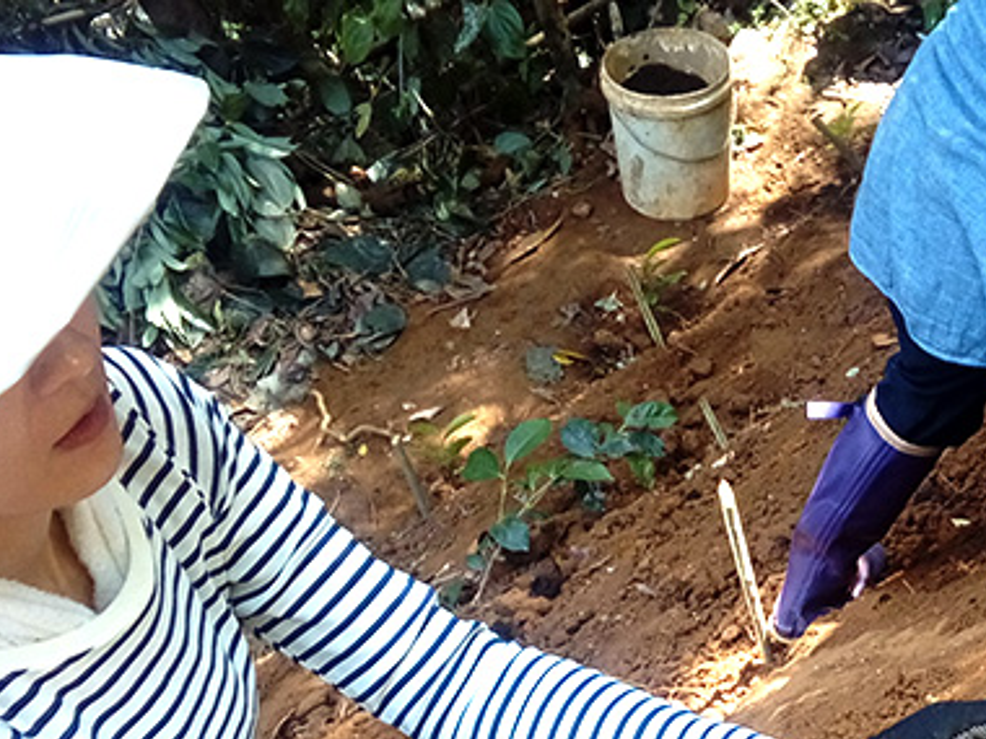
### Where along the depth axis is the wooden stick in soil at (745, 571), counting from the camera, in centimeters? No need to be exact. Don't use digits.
One hundred ninety-seven centimetres

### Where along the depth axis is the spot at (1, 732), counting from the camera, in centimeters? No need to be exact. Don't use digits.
One hundred twenty centimetres

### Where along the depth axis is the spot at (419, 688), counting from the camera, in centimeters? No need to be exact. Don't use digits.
One hundred forty-eight centimetres

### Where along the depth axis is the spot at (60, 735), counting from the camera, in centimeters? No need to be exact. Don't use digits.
One hundred twenty-three centimetres

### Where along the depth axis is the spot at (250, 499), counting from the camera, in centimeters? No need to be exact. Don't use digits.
One hundred forty-one centimetres

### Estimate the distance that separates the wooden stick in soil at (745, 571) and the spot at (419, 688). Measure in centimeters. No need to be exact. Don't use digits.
Fifty-six centimetres

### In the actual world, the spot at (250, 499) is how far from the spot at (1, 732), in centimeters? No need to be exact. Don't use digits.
Twenty-eight centimetres

